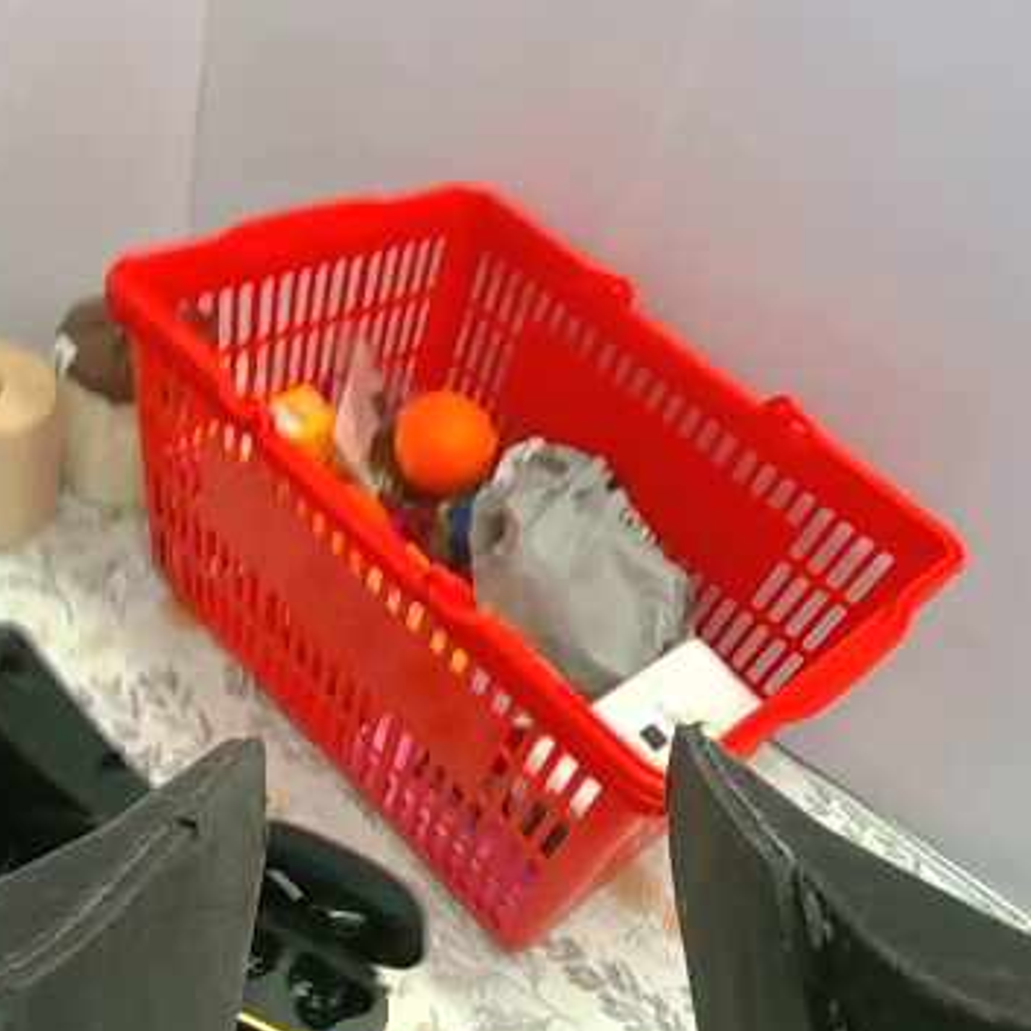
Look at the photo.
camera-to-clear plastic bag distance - 73.3cm
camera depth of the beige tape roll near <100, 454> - 81.4cm
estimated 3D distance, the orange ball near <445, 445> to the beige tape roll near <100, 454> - 24.6cm
